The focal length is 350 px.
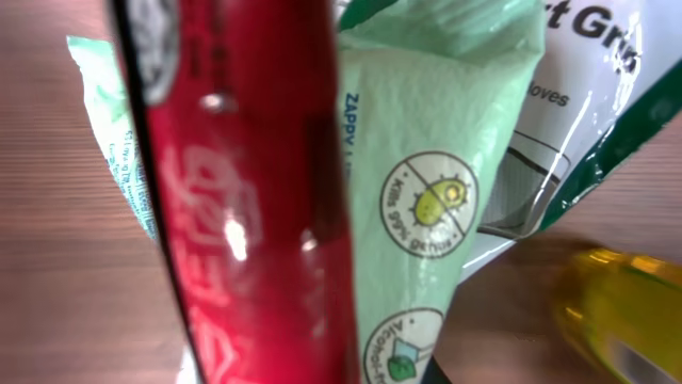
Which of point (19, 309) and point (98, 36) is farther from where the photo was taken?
point (19, 309)

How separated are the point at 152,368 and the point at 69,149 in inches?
5.23

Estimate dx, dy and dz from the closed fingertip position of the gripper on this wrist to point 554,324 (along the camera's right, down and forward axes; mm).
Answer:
(120, 40, 97)

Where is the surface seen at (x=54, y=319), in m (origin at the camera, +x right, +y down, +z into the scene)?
(-0.167, 0.074, 0.199)

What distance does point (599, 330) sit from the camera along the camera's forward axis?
0.17m

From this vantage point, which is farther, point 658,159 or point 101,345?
point 101,345

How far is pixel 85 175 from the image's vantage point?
0.608 ft

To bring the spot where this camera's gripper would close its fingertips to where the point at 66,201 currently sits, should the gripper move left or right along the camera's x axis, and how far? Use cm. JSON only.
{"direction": "left", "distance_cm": 15.0}

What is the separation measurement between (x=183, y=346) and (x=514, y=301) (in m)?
0.19

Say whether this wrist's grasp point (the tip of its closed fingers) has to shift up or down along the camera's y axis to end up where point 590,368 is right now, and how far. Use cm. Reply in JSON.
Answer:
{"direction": "down", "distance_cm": 6.7}

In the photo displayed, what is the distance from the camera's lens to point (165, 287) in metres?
0.19

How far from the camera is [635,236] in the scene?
18.2 centimetres

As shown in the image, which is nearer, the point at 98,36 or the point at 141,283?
the point at 98,36

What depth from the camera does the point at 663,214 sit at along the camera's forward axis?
18.0 cm

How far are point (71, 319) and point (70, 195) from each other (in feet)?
0.24

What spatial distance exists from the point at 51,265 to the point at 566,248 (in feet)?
0.94

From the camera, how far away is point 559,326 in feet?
0.63

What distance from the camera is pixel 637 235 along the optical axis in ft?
0.60

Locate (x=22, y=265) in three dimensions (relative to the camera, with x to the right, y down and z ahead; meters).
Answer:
(-0.181, 0.041, 0.195)

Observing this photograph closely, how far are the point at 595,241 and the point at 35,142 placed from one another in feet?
1.00

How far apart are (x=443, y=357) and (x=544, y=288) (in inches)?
2.67

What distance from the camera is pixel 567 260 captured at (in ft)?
0.61

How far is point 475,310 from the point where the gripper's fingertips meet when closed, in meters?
0.13

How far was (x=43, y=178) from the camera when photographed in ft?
0.61

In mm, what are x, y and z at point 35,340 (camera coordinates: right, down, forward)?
(-180, 87, 202)
